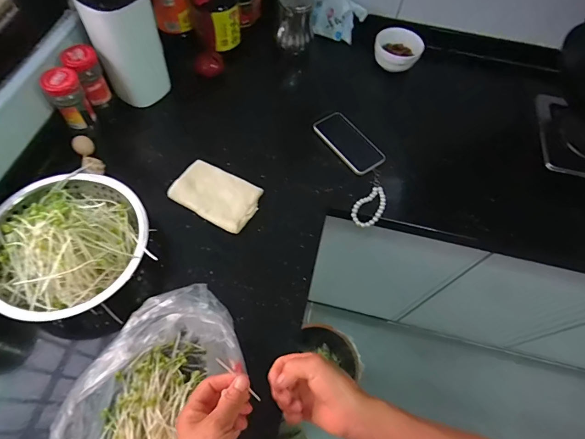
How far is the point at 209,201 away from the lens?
704mm

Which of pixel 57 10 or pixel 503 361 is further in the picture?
pixel 503 361

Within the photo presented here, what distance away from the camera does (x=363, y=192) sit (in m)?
0.77

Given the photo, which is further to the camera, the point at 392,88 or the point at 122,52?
the point at 392,88

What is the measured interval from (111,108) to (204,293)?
0.57m

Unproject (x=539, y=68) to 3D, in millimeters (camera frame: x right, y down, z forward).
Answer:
(598, -364, 912)

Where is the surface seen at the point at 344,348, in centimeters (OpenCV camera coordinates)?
(17.8, 44.9, 123.2)

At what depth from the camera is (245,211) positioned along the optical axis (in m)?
0.70

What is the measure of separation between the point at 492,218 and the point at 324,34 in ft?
2.38

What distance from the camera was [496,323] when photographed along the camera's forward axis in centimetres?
130.6

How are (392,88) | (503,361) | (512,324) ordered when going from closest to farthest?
(392,88)
(512,324)
(503,361)

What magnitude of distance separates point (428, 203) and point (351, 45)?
538mm

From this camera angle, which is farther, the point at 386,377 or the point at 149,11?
the point at 386,377

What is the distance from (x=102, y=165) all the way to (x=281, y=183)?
369 millimetres

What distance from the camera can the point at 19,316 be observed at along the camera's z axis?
0.51 meters

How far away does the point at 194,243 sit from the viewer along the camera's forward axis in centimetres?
67.0

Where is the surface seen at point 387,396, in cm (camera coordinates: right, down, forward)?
(41.3, 77.4, 155.6)

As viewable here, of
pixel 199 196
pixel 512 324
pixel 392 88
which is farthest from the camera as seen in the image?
pixel 512 324

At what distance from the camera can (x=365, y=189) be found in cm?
77.0

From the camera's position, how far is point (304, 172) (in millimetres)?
787

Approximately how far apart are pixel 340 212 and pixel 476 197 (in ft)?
1.81

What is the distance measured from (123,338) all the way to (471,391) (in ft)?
4.98

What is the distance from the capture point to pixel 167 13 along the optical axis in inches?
34.55
